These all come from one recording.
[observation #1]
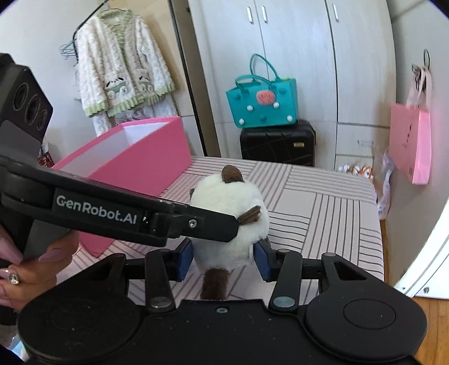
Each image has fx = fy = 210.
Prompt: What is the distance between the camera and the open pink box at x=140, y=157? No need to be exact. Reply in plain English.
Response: Along the camera's viewing axis, the open pink box at x=140, y=157 is 31 cm out.

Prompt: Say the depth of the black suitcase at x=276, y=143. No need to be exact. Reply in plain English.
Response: The camera depth at the black suitcase at x=276, y=143 is 87 cm.

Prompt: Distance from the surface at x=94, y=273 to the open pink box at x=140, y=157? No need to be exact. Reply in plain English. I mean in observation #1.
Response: Going straight from the open pink box at x=140, y=157 to the surface at x=94, y=273 covers 26 cm.

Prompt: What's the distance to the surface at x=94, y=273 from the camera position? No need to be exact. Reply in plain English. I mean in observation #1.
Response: From where the picture was taken, the surface at x=94, y=273 is about 7 cm away.

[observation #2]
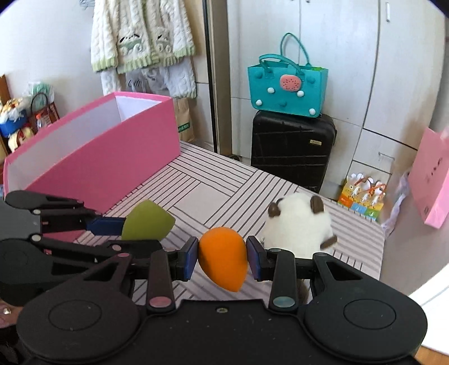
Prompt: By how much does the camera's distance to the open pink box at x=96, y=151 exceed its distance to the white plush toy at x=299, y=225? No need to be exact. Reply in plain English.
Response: Behind the white plush toy at x=299, y=225, at a greater camera distance, sits the open pink box at x=96, y=151, by 5 cm.

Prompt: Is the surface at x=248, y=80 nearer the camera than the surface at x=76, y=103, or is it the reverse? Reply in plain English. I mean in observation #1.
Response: Comparing the surface at x=248, y=80 and the surface at x=76, y=103, the smaller distance from the camera belongs to the surface at x=248, y=80.

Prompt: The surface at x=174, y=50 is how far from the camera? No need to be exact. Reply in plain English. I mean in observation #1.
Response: Relative to the camera, the surface at x=174, y=50 sits at a depth of 103 cm.

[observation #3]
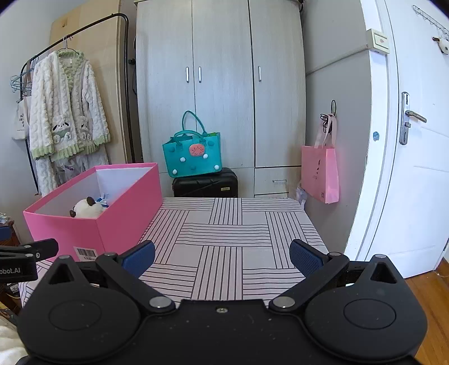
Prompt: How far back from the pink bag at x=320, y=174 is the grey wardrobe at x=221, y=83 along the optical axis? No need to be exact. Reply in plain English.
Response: The grey wardrobe at x=221, y=83 is farther from the camera than the pink bag at x=320, y=174 by 16 cm.

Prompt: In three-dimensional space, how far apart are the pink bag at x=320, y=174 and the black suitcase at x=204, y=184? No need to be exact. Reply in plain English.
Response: The straight-line distance between the pink bag at x=320, y=174 and the black suitcase at x=204, y=184 is 57 cm.

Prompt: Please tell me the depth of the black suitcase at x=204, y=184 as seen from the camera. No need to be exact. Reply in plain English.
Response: The camera is separated from the black suitcase at x=204, y=184 by 106 cm.

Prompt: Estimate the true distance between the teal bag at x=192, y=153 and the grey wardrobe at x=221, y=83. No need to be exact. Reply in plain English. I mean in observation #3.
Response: The distance from the teal bag at x=192, y=153 to the grey wardrobe at x=221, y=83 is 44 cm.

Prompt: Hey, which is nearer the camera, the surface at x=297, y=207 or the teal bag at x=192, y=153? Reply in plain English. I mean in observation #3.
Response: The surface at x=297, y=207 and the teal bag at x=192, y=153 differ in depth, and the closer of them is the surface at x=297, y=207.

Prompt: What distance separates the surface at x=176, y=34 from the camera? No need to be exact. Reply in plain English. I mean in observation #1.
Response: Measured from the camera, the surface at x=176, y=34 is 70 cm away.

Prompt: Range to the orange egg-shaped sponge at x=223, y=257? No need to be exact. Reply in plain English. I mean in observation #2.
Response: The picture puts the orange egg-shaped sponge at x=223, y=257 at a depth of 14 cm.

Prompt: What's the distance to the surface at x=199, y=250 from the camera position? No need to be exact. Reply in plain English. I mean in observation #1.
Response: The depth of the surface at x=199, y=250 is 15 cm.

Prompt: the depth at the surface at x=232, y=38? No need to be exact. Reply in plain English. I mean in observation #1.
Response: From where the picture was taken, the surface at x=232, y=38 is about 82 cm away.

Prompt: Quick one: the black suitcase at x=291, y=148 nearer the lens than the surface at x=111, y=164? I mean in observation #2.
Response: No.

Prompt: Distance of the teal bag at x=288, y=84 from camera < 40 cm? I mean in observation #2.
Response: No.

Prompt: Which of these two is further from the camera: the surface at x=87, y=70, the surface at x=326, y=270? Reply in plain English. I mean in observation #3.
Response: Of the surface at x=87, y=70 and the surface at x=326, y=270, the one sitting further away is the surface at x=87, y=70.

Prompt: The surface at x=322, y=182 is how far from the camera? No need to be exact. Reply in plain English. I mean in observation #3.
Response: The surface at x=322, y=182 sits 88 cm from the camera.

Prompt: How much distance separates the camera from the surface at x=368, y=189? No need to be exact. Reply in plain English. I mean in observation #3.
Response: The surface at x=368, y=189 appears at a camera distance of 68 cm.

